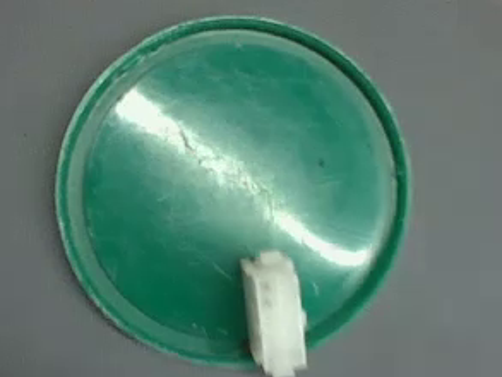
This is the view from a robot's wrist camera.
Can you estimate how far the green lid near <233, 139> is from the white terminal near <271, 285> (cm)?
4.1 centimetres
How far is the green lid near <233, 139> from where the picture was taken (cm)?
26.5 centimetres
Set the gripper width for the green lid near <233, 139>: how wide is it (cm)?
8.9 centimetres
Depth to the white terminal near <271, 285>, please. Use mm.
249 millimetres
